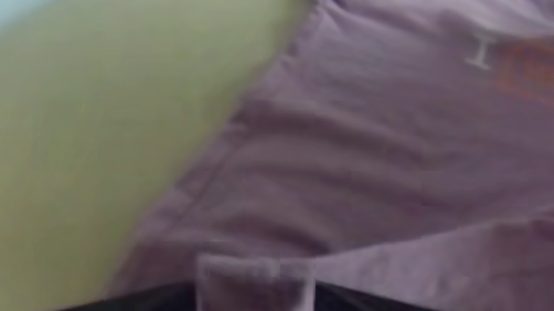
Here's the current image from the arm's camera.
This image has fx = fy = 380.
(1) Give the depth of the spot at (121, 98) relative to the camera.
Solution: About 0.25 meters
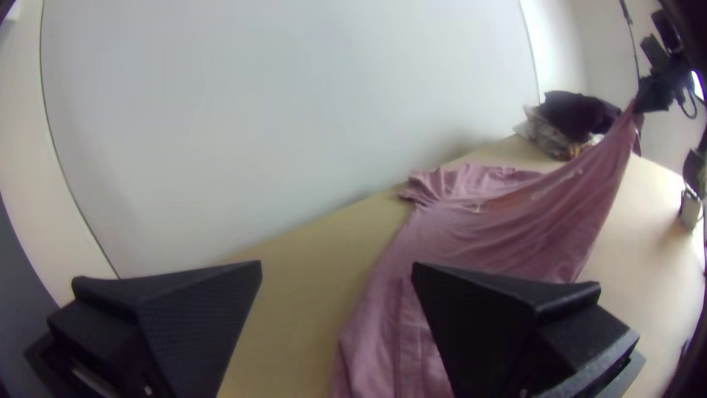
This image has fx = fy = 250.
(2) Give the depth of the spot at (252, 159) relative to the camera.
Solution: About 0.62 meters
